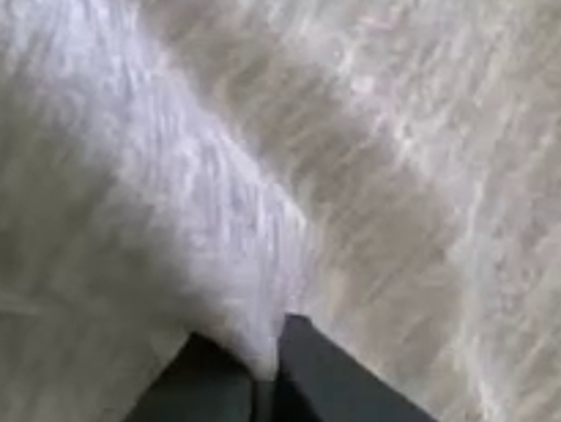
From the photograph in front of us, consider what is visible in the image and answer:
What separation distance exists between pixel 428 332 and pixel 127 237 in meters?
0.055

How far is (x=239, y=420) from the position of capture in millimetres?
76

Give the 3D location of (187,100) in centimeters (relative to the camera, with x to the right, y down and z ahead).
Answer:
(-1.3, -1.5, 11.6)

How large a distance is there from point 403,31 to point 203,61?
0.112ft

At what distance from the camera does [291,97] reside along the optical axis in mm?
126

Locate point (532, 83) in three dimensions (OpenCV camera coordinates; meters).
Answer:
(0.040, -0.021, 0.150)

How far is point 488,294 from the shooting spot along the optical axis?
0.147 metres

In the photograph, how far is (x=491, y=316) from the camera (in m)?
0.147

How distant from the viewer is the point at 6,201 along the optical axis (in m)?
0.100

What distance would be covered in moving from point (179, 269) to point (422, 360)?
5.0 cm

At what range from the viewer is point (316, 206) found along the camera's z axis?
12.9cm

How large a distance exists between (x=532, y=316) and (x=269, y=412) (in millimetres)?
76

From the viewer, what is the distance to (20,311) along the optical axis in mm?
111

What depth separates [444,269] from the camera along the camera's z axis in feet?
0.449

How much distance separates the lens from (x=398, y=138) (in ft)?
0.438

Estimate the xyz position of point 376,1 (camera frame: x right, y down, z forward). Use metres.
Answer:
(0.014, -0.031, 0.136)

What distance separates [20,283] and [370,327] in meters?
0.053
